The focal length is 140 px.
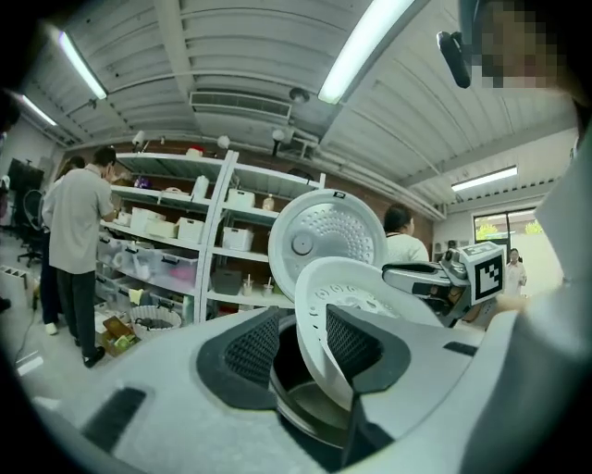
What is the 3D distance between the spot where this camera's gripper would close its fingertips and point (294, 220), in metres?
0.201

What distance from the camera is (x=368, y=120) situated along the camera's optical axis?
1397 mm

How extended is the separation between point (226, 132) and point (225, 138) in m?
0.551

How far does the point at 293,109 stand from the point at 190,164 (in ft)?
4.648

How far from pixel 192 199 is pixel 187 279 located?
713 millimetres

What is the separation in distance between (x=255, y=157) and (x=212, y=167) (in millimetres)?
839

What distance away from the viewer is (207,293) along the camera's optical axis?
1063 mm

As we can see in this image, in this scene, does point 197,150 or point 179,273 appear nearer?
point 179,273

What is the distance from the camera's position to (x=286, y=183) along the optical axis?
4.841 ft

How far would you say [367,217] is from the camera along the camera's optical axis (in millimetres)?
310

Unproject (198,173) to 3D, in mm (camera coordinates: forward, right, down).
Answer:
(1375, -1236, -763)

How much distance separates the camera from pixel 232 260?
5.517 feet

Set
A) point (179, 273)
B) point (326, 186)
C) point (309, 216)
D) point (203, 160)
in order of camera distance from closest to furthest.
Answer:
1. point (309, 216)
2. point (179, 273)
3. point (203, 160)
4. point (326, 186)

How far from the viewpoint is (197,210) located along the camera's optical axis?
148.3 centimetres

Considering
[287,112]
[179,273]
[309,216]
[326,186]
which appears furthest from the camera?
[326,186]

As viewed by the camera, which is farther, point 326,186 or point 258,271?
point 326,186

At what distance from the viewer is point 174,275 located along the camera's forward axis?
95.2 centimetres

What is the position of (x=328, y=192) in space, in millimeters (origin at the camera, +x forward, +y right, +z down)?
(300, 62, -100)

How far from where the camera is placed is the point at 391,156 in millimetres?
1929

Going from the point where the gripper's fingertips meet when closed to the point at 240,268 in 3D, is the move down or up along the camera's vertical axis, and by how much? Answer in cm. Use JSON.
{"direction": "down", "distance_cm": 35.1}

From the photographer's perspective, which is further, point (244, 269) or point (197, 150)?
point (244, 269)

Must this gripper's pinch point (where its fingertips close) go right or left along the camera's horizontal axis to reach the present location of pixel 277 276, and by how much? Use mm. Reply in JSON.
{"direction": "left", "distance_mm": 52}

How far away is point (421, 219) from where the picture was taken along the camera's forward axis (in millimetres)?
2906

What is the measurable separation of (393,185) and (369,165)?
23.44 inches

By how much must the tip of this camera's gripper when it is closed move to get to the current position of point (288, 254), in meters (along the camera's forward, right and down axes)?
(0.169, -0.034, -0.019)

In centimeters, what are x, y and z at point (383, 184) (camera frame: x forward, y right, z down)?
(219.8, 146.2, -93.1)

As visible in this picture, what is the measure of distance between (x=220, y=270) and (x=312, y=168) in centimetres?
194.9
